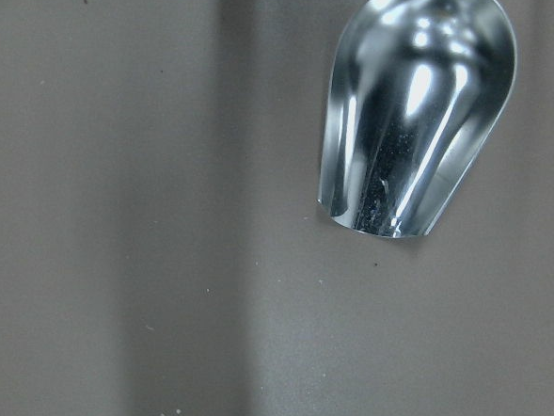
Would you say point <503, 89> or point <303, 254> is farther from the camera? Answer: point <303, 254>
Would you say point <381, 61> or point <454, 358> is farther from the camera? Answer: point <454, 358>
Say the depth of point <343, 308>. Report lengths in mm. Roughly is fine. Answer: 286
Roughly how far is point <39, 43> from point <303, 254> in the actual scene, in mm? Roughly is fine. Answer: 217
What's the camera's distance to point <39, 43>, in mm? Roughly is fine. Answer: 282
